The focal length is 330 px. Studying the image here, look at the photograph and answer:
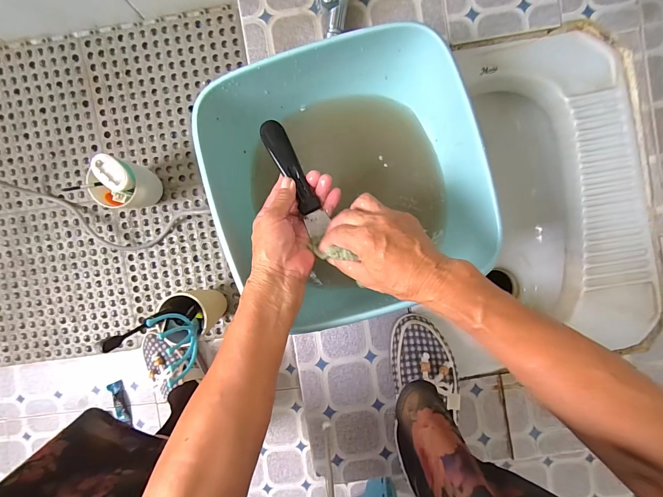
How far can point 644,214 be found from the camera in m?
0.486

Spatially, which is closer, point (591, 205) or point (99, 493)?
point (99, 493)

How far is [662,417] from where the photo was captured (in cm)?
22.9

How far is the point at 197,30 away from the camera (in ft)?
1.886

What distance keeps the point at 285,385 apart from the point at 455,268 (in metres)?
0.436

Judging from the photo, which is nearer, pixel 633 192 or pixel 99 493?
pixel 99 493

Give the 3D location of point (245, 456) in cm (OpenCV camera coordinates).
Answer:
(-7.4, 18.0, 28.2)

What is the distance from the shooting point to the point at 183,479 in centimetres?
24.9

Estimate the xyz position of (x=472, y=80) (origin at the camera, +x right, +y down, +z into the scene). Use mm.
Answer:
(221, -262, 509)

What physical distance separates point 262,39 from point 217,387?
1.576 feet

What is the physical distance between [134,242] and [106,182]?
156 mm

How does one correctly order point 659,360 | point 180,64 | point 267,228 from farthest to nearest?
point 180,64, point 659,360, point 267,228

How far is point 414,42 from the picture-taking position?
38.6 cm

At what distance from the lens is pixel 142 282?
61.1 centimetres

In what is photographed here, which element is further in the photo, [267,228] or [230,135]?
[230,135]

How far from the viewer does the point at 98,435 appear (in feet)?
1.380

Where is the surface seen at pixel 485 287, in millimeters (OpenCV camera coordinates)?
(135, 35, 286)

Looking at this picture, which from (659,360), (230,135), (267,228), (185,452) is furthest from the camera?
(659,360)

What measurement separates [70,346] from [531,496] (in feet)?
2.467

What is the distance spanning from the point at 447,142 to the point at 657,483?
368mm

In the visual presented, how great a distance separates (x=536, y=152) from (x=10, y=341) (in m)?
1.026

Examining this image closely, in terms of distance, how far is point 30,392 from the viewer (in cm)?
63.9

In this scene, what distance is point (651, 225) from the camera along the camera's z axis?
48.6 centimetres
